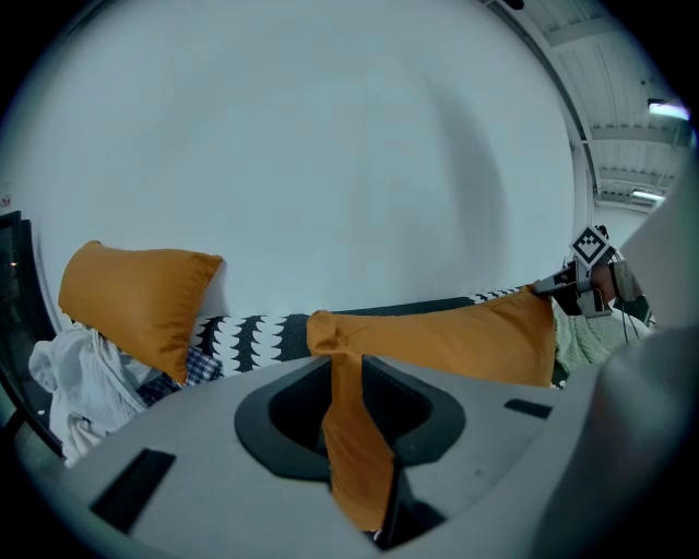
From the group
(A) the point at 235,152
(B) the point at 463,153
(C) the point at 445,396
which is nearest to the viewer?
(C) the point at 445,396

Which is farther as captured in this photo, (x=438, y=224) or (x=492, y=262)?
(x=492, y=262)

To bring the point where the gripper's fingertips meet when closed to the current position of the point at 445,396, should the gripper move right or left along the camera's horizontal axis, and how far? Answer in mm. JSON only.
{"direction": "right", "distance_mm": 33}

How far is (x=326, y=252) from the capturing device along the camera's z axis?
270mm

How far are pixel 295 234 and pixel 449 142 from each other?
1.220 ft

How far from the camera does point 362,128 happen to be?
0.733ft

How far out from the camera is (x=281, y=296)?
27.3 cm

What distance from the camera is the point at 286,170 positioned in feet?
0.726

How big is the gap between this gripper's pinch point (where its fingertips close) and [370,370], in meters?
0.020

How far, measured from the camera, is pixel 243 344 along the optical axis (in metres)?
0.217

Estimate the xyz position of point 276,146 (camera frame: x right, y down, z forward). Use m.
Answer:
(-0.111, -0.204, 0.206)

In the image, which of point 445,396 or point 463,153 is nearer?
point 445,396

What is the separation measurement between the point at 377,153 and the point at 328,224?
0.500ft

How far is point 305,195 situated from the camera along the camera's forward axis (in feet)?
0.783

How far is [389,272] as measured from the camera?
306mm

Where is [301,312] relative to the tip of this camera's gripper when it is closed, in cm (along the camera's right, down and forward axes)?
(-9.1, 1.1, 17.8)

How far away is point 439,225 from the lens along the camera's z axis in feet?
1.000

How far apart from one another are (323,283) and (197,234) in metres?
0.234

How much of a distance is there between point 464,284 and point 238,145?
1.798 ft

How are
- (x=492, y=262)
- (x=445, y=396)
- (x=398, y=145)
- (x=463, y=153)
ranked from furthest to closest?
(x=492, y=262)
(x=463, y=153)
(x=398, y=145)
(x=445, y=396)

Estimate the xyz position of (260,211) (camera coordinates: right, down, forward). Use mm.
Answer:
(-136, -103, 229)

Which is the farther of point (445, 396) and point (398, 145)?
point (398, 145)

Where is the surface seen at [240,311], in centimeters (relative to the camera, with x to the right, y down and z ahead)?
(-19.3, 6.2, 26.4)

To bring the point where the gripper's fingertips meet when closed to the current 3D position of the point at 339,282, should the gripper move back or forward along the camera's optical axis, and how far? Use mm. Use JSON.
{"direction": "forward", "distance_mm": 179}

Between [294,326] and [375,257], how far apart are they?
183mm

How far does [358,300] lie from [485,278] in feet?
1.231

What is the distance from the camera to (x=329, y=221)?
258 mm
